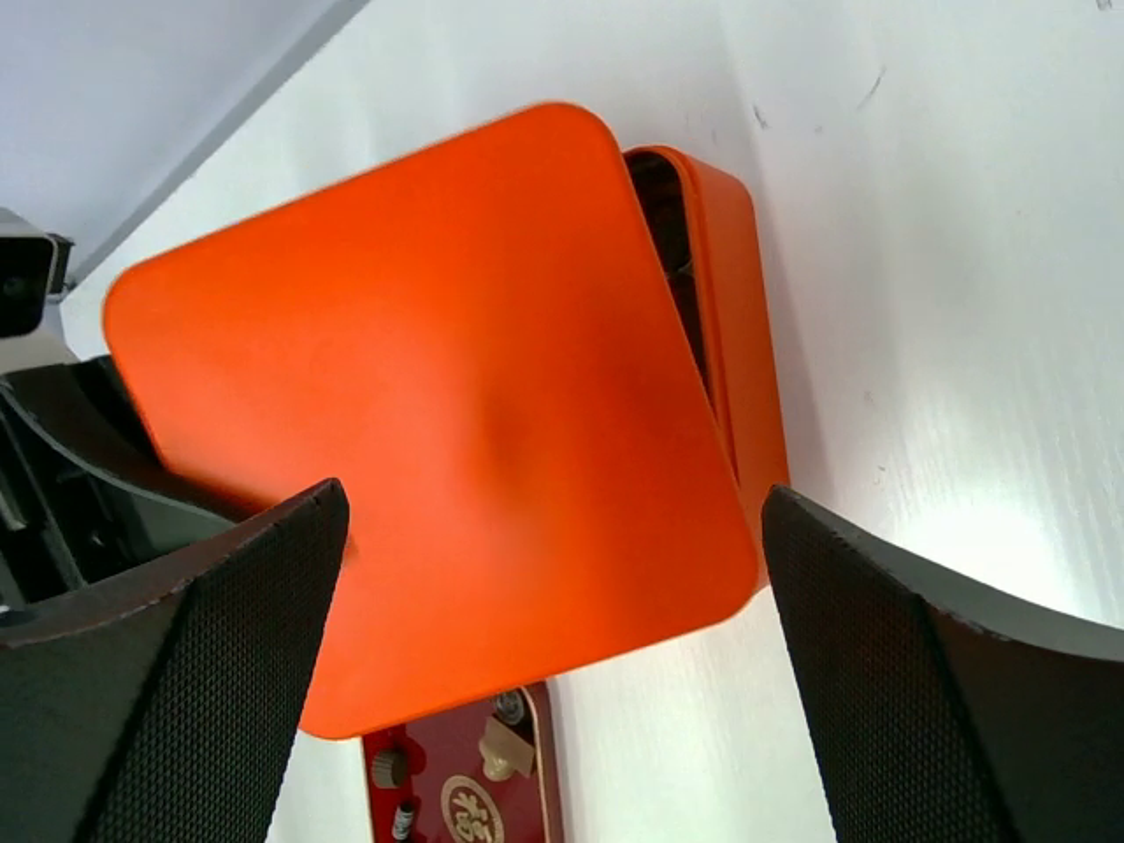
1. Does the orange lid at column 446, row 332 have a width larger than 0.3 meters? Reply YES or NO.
NO
